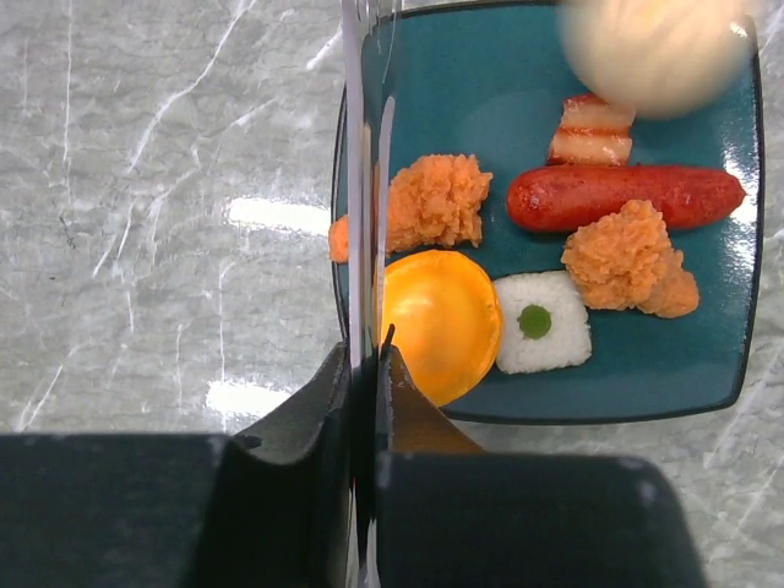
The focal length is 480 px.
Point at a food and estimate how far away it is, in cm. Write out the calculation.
Pixel: (621, 262)
Edges: (582, 297), (673, 250)
Apparent size = sqrt((673 - 582)^2 + (297 - 250)^2) = 102 px
True size ≈ 4.0 cm
Distance = focal length * true size / apparent size = 480 * 4.0 / 102 = 18.8 cm
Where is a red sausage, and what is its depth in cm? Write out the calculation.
Pixel: (561, 199)
Edges: (507, 200), (745, 193)
Apparent size = sqrt((745 - 507)^2 + (200 - 193)^2) = 238 px
True size ≈ 9.7 cm
Distance = focal length * true size / apparent size = 480 * 9.7 / 238 = 19.6 cm
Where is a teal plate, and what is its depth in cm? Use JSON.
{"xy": [485, 74], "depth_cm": 21.3}
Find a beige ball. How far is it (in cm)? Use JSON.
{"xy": [659, 58], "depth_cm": 16.1}
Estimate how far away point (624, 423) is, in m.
0.231
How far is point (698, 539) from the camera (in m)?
0.230
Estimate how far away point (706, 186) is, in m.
0.189
